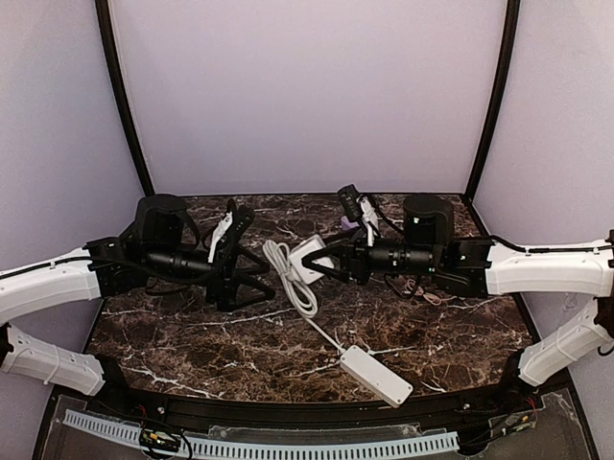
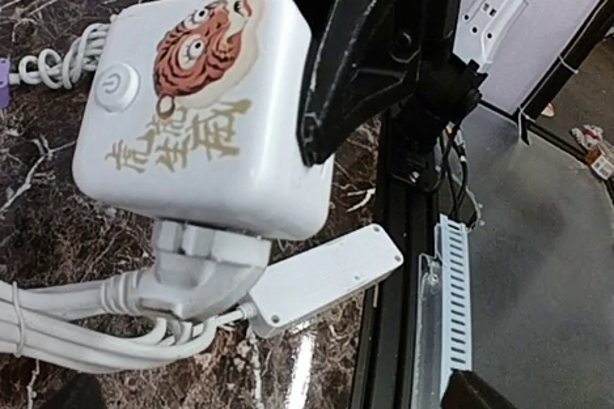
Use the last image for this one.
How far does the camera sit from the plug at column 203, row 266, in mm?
~115 millimetres
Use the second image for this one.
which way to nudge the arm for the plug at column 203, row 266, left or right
Left
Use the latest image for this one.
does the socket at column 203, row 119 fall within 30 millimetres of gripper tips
No
